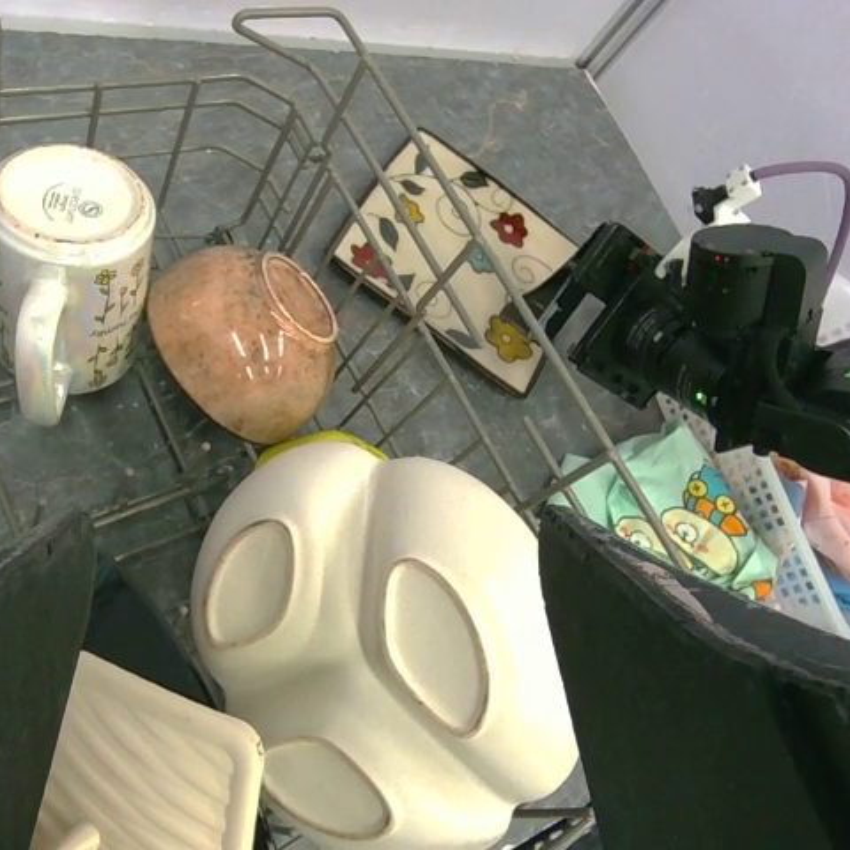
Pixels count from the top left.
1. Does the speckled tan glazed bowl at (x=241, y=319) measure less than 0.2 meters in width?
Yes.
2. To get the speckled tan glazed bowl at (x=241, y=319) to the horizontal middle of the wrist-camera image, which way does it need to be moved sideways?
Right.
